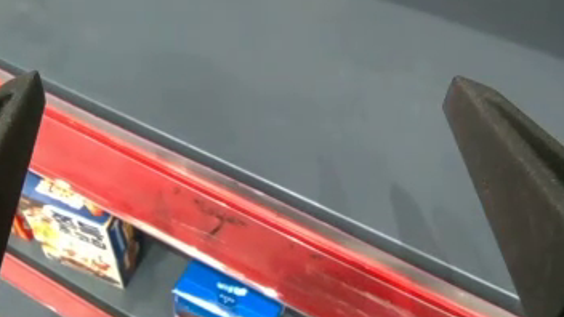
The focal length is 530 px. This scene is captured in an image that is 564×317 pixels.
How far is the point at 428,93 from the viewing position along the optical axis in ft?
0.98

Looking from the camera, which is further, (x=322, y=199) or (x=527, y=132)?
(x=322, y=199)

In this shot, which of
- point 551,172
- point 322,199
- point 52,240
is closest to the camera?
point 551,172

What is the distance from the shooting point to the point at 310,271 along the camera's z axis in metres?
0.26

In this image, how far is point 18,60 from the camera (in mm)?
264

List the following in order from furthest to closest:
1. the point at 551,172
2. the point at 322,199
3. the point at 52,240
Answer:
the point at 52,240, the point at 322,199, the point at 551,172

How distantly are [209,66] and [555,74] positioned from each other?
0.657 feet

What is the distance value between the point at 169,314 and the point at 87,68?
35.7 centimetres

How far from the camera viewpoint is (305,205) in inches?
9.99

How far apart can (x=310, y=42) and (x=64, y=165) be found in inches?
6.04

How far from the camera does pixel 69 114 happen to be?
0.854ft

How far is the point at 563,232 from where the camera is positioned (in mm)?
92

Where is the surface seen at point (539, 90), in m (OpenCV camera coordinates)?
(0.143, -0.039, 0.316)

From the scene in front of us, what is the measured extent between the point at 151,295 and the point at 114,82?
1.166 ft

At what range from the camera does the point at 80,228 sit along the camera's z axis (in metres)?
0.49

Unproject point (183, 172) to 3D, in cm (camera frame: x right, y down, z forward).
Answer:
(-4.9, 0.7, 25.8)

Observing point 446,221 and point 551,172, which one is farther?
point 446,221

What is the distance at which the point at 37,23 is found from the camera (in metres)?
0.28

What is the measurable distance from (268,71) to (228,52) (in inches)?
0.99

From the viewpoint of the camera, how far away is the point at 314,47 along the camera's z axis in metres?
0.30

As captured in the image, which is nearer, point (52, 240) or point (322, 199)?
point (322, 199)

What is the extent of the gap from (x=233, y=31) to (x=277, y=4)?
0.118 ft

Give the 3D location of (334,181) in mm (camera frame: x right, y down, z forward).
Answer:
(24, 11, 261)
